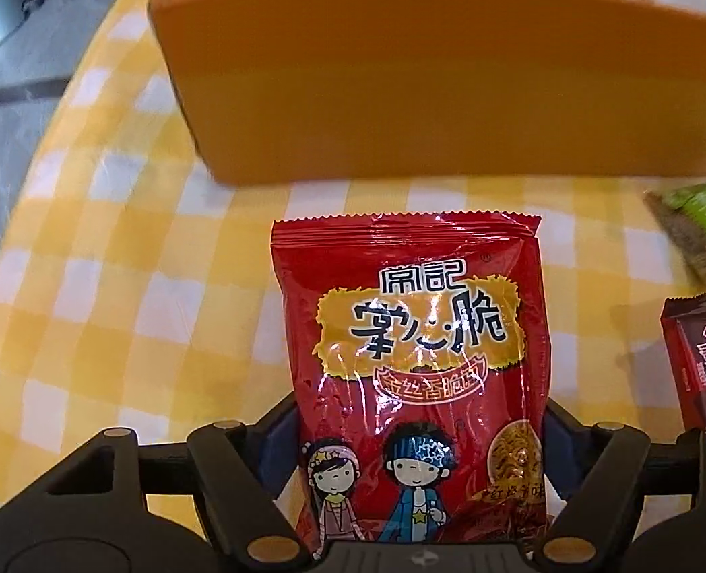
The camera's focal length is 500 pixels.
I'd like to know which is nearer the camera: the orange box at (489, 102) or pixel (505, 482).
pixel (505, 482)
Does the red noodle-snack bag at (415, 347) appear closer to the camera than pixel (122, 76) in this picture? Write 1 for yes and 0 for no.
1
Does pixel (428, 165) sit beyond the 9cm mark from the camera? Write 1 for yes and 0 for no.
1
